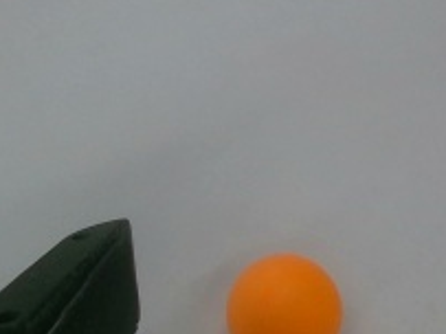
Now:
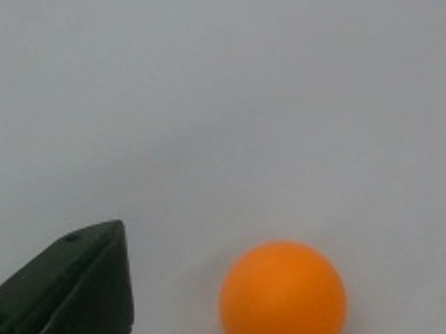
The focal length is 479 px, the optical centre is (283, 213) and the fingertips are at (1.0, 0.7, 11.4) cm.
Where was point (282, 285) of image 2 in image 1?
[282, 292]
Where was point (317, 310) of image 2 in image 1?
[315, 316]
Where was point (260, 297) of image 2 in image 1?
[262, 304]
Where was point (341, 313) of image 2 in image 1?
[337, 318]
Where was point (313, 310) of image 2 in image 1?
[311, 316]
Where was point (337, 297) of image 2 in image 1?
[333, 303]
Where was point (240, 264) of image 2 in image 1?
[244, 274]
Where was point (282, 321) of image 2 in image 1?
[283, 326]
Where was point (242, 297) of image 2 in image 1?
[246, 305]
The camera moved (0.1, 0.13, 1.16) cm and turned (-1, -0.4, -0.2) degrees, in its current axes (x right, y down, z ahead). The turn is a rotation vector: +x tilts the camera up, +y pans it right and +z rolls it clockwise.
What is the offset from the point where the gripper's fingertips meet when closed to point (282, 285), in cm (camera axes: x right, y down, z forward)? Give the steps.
In image 1: (282, 292)
Lens distortion: small
With the camera's turn undone = (282, 292) rotated by (1, 0.4, 0.2) degrees = (285, 283)
Disparity in x = 285 − 282 = 3 px, too small to triangulate
Estimated depth ≈ 13.8 cm
Right of the camera = (x − centre x) × depth ÷ focal length = (282 − 283) × 13.8 ÷ 479 = 0.0 cm
Down from the camera = (y − centre y) × depth ÷ focal length = (285 − 213) × 13.8 ÷ 479 = 2.1 cm
Offset = (right, down, depth) − fingertips = (0.0, 2.1, 13.8) − (1.0, 0.7, 11.4) = (-1.0, 1.4, 2.4) cm
Would closing now pinch that exact spot? no
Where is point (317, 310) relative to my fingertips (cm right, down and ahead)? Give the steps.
In image 1: (315, 316)
Lens distortion: small
With the camera's turn undone = (315, 316) rotated by (1, 0.4, 0.2) degrees = (318, 307)
Disparity in y = 307 − 310 = -3 px, too small to triangulate
Estimated depth ≈ 13.8 cm
Right of the camera = (x − centre x) × depth ÷ focal length = (317 − 283) × 13.8 ÷ 479 = 1.0 cm
Down from the camera = (y − centre y) × depth ÷ focal length = (310 − 213) × 13.8 ÷ 479 = 2.8 cm
Offset = (right, down, depth) − fingertips = (1.0, 2.8, 13.8) − (1.0, 0.7, 11.4) = (0.0, 2.1, 2.4) cm
Would closing now pinch that exact spot? no
